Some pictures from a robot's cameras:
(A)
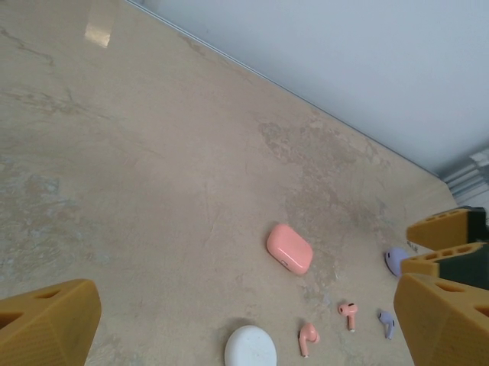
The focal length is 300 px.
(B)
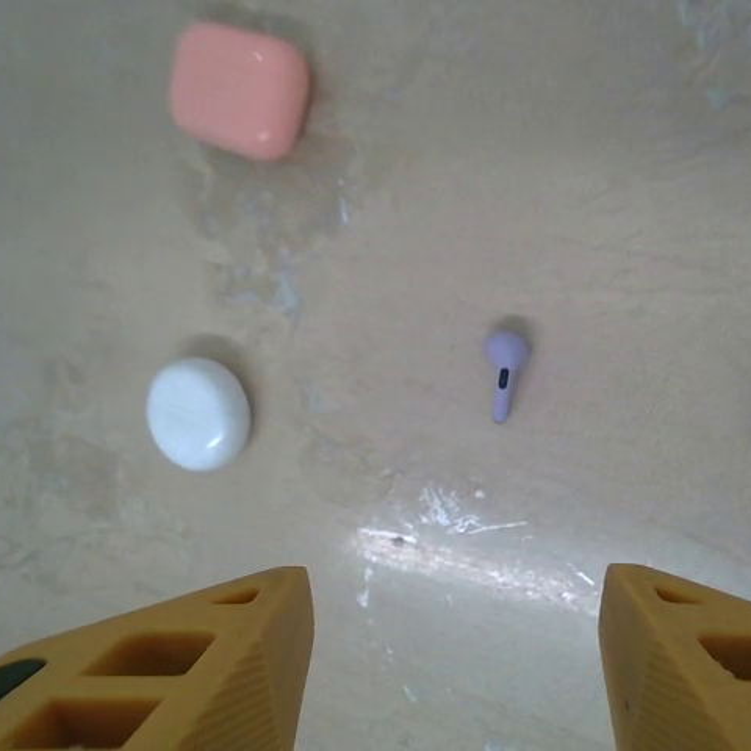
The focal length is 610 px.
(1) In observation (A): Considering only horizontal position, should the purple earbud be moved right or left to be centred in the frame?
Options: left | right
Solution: left
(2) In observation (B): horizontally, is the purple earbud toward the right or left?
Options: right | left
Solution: right
